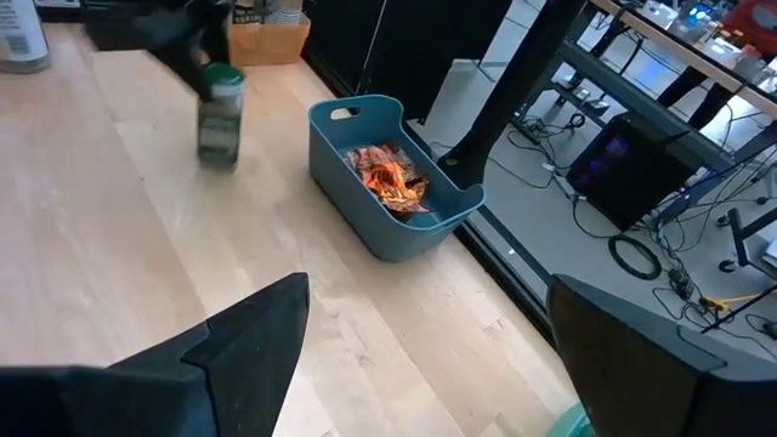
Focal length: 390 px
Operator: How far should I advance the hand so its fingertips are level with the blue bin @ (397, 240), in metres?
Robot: About 0.270 m.
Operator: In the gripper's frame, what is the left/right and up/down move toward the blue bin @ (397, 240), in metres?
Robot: You'd move 0.004 m left and 0.104 m down.
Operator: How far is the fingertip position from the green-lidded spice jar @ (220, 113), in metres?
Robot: Around 0.361 m, I'd say.
